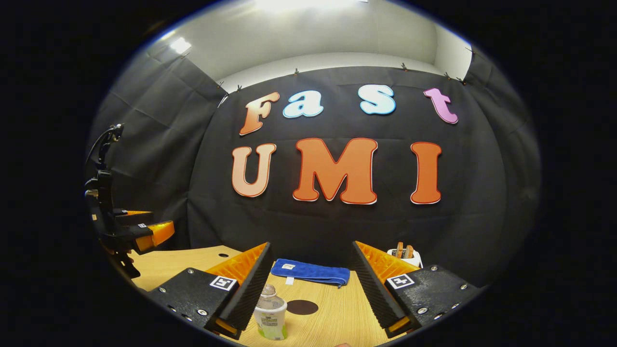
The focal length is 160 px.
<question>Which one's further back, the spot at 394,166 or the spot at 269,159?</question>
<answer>the spot at 269,159</answer>
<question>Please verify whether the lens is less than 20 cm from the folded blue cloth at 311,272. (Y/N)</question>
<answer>N</answer>
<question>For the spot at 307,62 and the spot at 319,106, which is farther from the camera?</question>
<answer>the spot at 307,62</answer>
